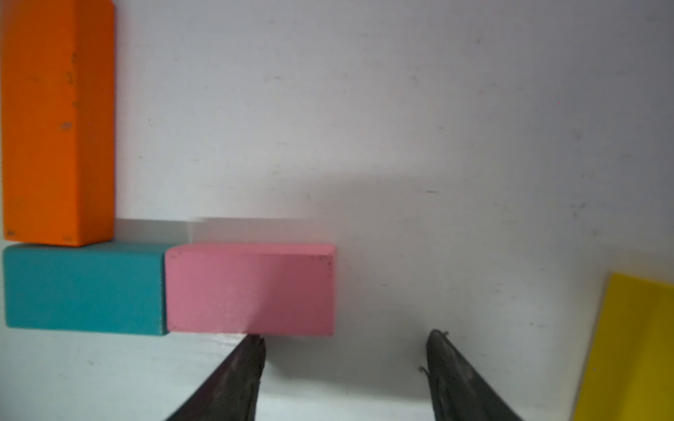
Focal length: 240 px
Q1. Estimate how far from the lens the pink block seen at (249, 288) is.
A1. approx. 3.2 in

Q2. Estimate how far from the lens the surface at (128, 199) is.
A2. approx. 3.7 in

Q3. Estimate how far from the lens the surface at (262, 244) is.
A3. approx. 3.6 in

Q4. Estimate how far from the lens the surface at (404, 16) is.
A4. approx. 3.5 in

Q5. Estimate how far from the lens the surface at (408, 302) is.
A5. approx. 3.8 in

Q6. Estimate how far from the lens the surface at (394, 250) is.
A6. approx. 3.7 in

